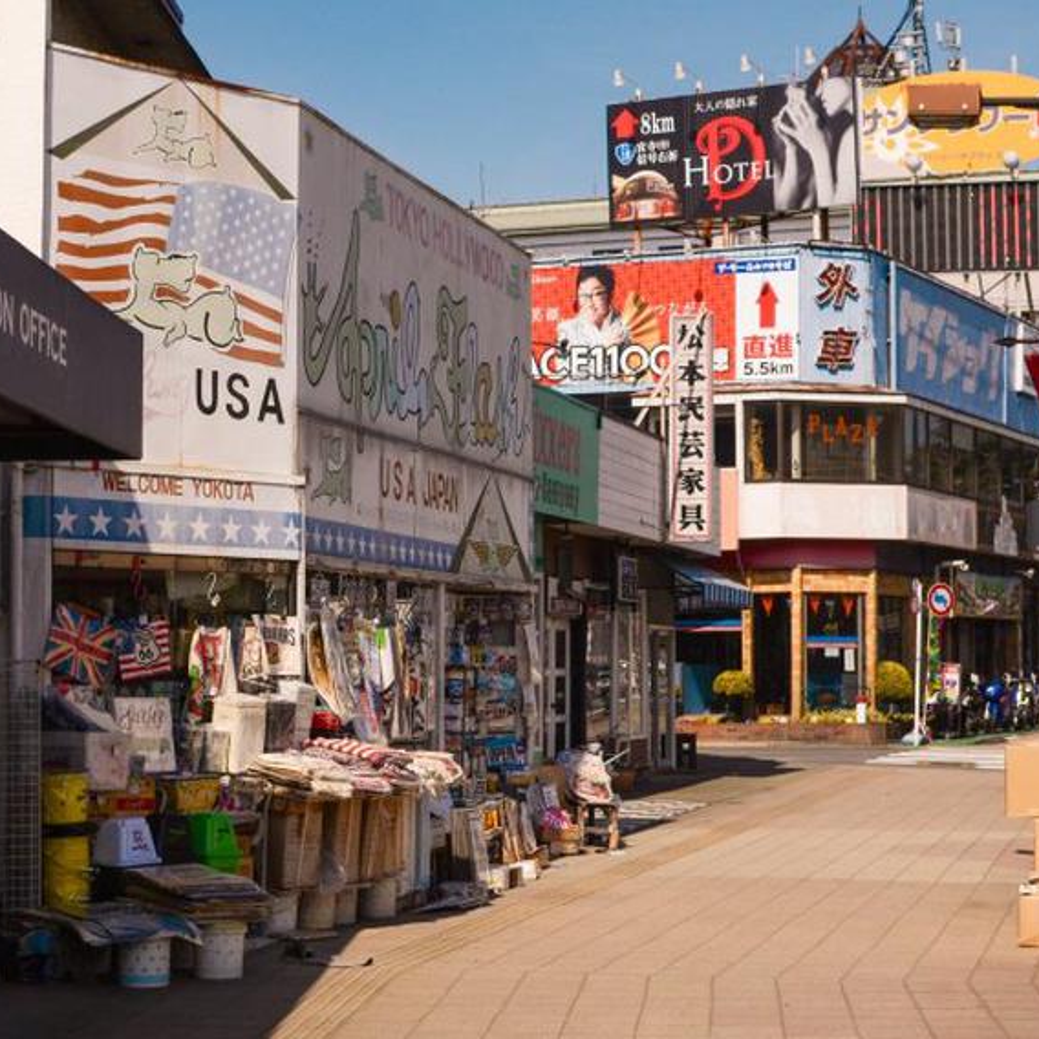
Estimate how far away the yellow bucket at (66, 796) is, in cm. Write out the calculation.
Edges: (66, 772), (66, 826)
True span ≈ 32.0 cm
Span in pixels = 826 − 772 = 54 px
Focal length ≈ 2320 px
Distance from the camera = focal length × true span / span in pixels = 2320 × 32.0 / 54 = 1374.8 cm
